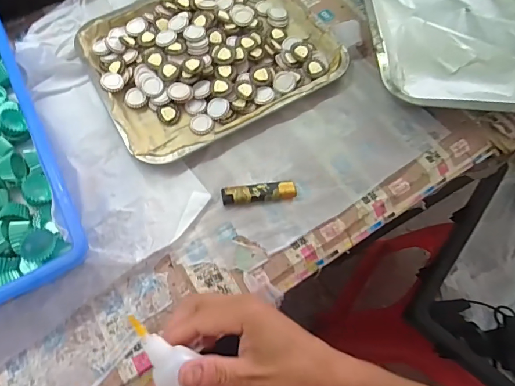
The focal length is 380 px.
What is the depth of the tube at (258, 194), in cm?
41.9
